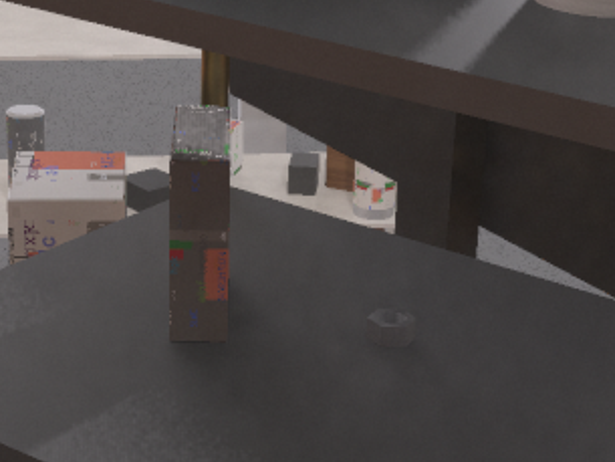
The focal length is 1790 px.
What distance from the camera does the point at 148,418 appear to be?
2.383 feet

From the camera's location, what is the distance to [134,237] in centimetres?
90.8

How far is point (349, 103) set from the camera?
1237 millimetres

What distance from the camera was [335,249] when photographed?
902mm

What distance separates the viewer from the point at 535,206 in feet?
3.562
